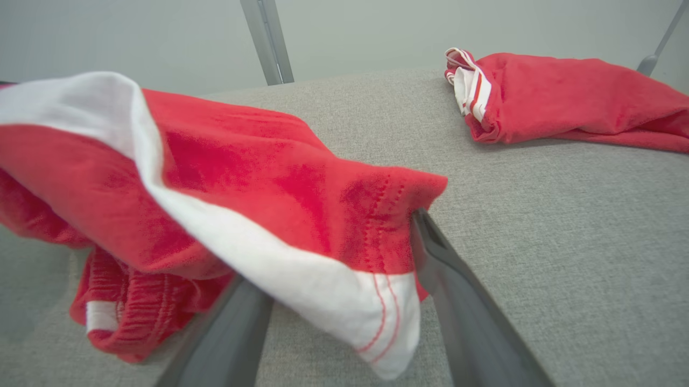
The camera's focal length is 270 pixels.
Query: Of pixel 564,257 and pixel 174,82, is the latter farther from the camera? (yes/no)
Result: yes
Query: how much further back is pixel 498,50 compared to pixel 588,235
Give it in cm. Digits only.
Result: 48.2
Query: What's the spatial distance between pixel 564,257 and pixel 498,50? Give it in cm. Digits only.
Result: 67.6
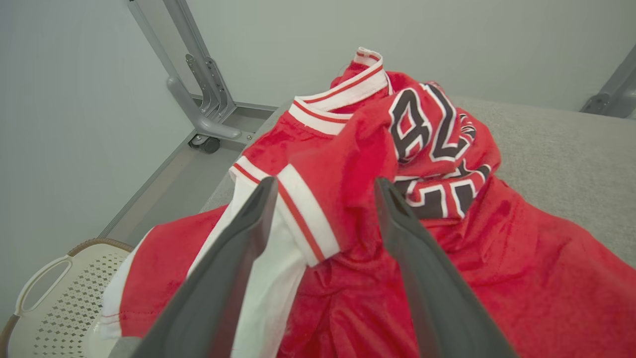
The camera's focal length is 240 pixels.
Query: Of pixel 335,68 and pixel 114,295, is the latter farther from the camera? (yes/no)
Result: no
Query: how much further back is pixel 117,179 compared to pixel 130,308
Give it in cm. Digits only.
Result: 39.7
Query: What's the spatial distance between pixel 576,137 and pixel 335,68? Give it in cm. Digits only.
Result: 46.5
